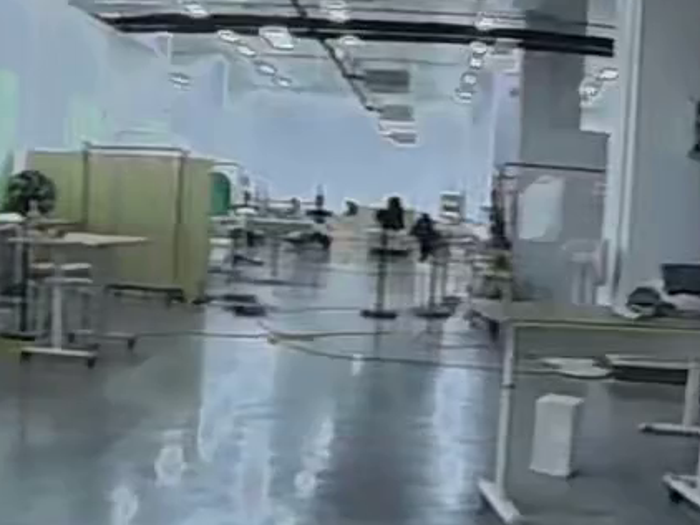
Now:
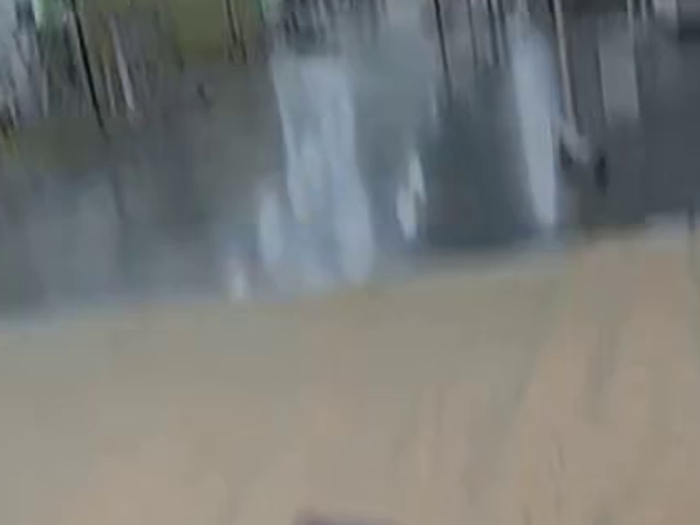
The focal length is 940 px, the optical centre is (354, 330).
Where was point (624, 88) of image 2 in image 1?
[557, 448]
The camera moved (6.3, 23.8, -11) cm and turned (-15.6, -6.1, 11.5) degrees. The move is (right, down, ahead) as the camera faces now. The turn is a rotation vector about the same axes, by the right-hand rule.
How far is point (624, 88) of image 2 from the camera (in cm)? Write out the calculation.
In image 1: (557, 448)
Lens distortion: too large to triangulate
Depth ≈ 363.7 cm
